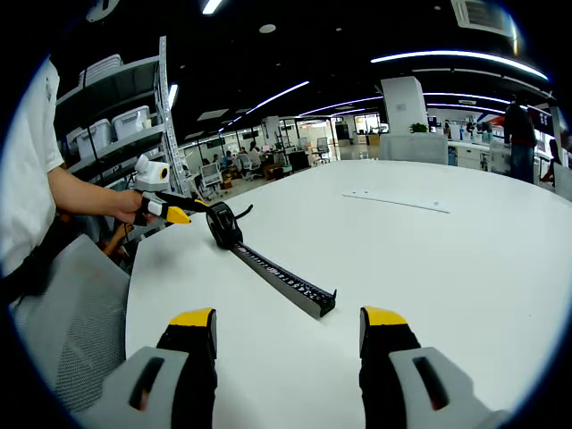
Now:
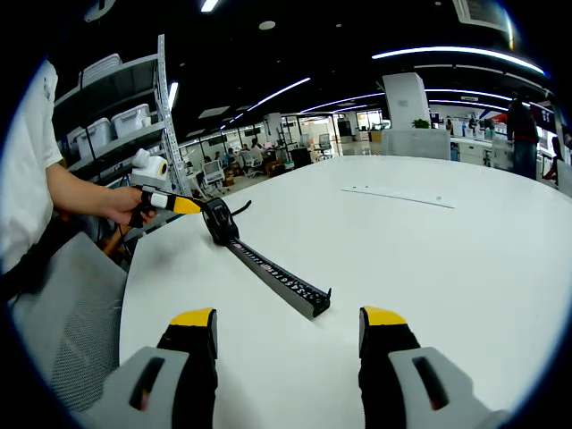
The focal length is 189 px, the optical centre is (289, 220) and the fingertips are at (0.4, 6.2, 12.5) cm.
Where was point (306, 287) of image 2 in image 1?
[312, 289]
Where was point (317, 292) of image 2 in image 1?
[323, 293]
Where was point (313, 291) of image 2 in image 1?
[319, 293]
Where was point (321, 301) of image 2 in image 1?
[327, 302]
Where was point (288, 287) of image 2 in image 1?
[295, 289]
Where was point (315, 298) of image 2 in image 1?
[321, 299]
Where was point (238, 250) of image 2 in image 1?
[242, 254]
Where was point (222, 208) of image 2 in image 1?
[226, 213]
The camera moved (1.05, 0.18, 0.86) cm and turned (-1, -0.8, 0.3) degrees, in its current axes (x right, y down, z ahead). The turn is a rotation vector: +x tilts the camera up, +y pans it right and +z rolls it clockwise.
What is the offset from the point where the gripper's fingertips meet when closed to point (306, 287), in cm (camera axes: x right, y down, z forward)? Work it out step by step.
In image 1: (312, 289)
Lens distortion: small
With the camera's turn undone = (312, 289) rotated by (1, 0.8, -0.3) degrees = (315, 285)
Disparity in x = 315 − 306 = 9 px, too small to triangulate
Depth ≈ 19.1 cm
Right of the camera ≈ 1.8 cm
Down from the camera ≈ 7.0 cm
Offset = (right, down, depth) − fingertips = (1.8, 7.0, 19.1) − (0.4, 6.2, 12.5) = (1.4, 0.8, 6.6) cm
Is that point where the fingertips would close? no
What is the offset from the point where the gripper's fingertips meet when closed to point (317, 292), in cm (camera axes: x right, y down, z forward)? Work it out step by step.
In image 1: (323, 293)
Lens distortion: small
With the camera's turn undone = (323, 293) rotated by (1, 0.8, -0.3) degrees = (326, 289)
Disparity in x = 326 − 317 = 9 px, too small to triangulate
Depth ≈ 17.9 cm
Right of the camera ≈ 2.8 cm
Down from the camera ≈ 7.2 cm
Offset = (right, down, depth) − fingertips = (2.8, 7.2, 17.9) − (0.4, 6.2, 12.5) = (2.4, 1.0, 5.4) cm
Is that point where the fingertips would close? no
